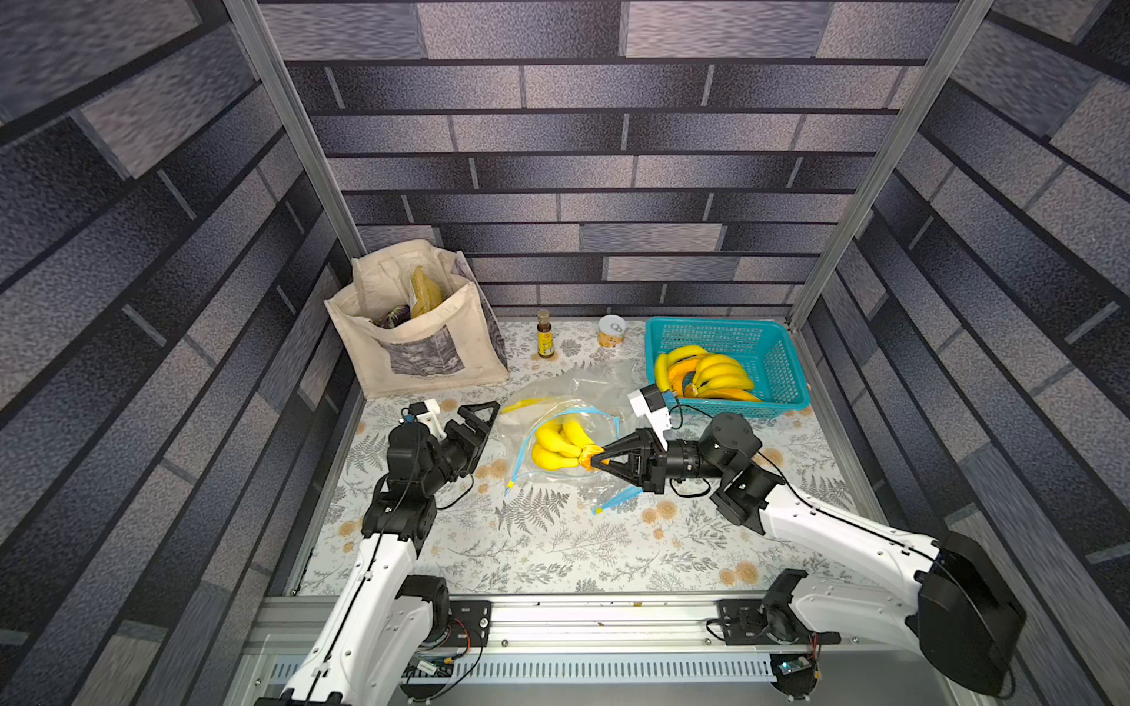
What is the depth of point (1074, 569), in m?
0.58
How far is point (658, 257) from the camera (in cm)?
111.9
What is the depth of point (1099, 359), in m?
0.54
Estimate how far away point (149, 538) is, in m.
0.56
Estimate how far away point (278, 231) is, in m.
0.81
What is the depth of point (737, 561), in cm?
82.3
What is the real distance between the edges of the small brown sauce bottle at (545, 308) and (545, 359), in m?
0.15
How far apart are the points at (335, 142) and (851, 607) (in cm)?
119.8
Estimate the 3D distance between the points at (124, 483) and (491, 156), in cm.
80.2
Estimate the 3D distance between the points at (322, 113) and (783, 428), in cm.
119.6
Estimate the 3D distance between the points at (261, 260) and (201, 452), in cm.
33.8
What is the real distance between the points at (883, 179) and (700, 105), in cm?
43.8
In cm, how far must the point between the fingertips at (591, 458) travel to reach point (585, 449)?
1.8
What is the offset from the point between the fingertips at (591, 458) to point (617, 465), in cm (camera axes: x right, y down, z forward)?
4.0, 1.4, 1.2
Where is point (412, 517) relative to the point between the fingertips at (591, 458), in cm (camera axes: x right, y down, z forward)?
-24.4, 6.2, -7.1
